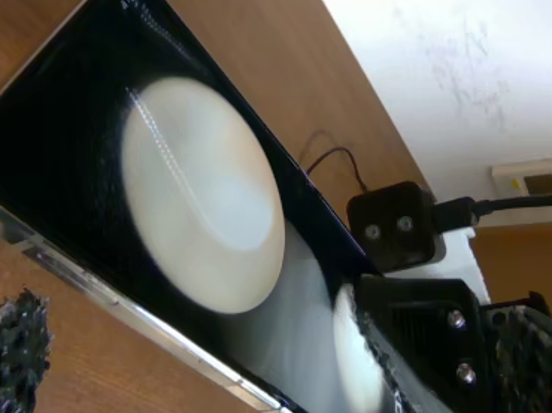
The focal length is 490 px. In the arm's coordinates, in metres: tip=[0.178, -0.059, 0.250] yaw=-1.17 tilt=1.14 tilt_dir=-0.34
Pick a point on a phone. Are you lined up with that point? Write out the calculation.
Phone: pixel (32, 172)
Going straight down, the gripper lands at: (232, 327)
Gap right in the image ≈ -0.045 m
Gap up in the image ≈ 0.025 m
Image right, in the arm's axes = (cos(yaw), sin(yaw)) = (cos(-1.17), sin(-1.17)) = (0.390, -0.921)
Image up, in the arm's axes = (-sin(yaw), cos(yaw)) = (0.921, 0.390)
Move = gap right × image right + gap up × image up = -0.045 × (0.390, -0.921) + 0.025 × (0.921, 0.390) = (0.005, 0.051) m
New position = tip + move = (0.178, -0.059) + (0.005, 0.051) = (0.183, -0.008) m
Distance to move = √(0.005² + 0.051²) = 0.051 m
Lined up (within 0.02 m)? 0.051 ≥ 0.02, so no
